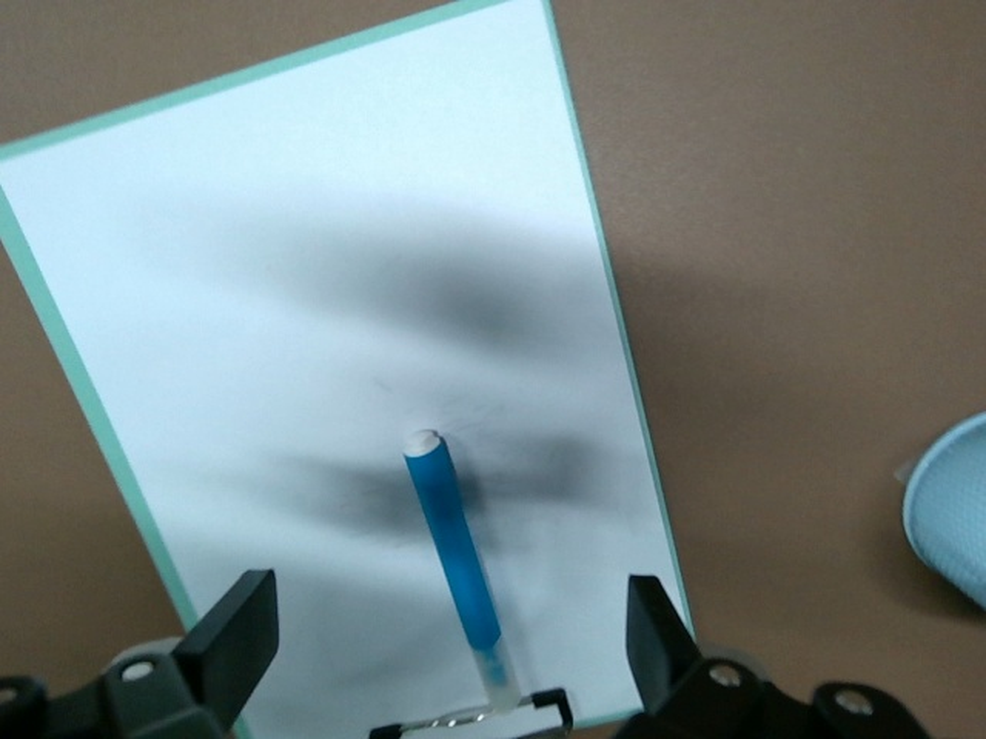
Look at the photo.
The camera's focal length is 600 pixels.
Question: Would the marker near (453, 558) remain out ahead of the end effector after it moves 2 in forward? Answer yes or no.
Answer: yes

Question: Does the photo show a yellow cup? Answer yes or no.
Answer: no

